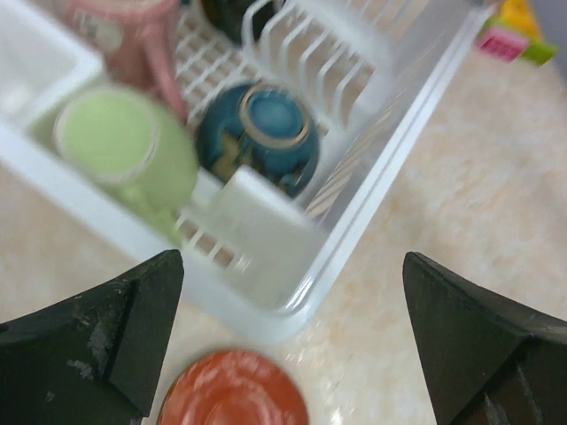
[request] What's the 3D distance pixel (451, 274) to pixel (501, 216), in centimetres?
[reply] 42.3cm.
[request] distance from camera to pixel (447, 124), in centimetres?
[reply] 49.9cm.
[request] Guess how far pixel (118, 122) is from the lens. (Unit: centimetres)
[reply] 21.6cm.
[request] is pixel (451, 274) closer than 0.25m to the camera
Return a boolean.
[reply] True
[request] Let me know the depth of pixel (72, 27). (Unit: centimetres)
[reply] 26.5cm.
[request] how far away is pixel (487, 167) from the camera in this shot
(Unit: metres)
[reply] 0.494m.
